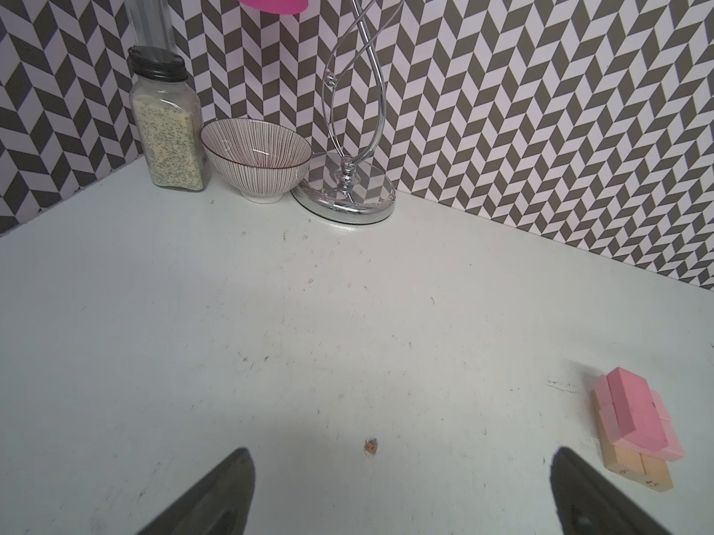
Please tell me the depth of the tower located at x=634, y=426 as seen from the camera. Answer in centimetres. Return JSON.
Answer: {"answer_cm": 20.6}
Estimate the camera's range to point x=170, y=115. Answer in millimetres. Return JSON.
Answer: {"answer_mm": 329}
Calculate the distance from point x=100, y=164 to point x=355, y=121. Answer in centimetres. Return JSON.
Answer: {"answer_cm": 34.4}
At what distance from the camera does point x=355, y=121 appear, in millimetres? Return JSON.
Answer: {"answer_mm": 474}
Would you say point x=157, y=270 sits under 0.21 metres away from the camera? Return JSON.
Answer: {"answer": false}
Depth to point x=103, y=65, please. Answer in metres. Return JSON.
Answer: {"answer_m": 0.427}
